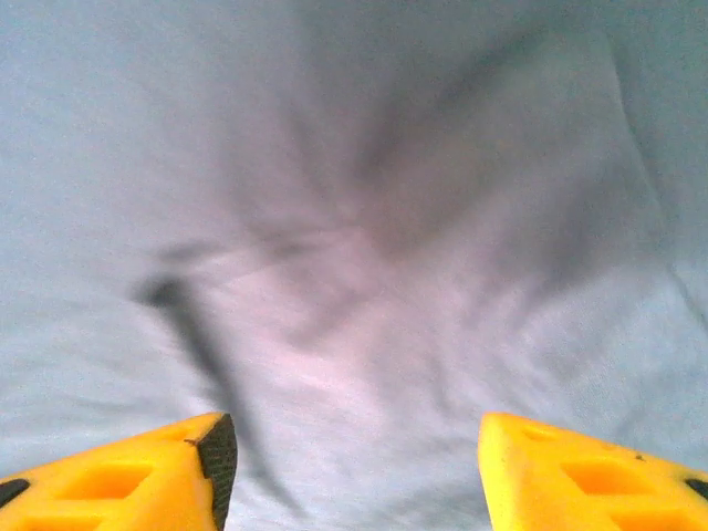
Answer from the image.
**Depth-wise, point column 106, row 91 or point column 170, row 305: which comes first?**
point column 106, row 91

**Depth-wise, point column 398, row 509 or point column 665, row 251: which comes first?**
point column 665, row 251

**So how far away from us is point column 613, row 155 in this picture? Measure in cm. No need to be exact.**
11 centimeters

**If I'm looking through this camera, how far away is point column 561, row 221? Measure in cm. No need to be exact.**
12 centimeters

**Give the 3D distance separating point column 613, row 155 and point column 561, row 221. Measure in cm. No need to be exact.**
2 centimeters

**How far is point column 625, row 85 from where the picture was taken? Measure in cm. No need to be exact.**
11 centimeters

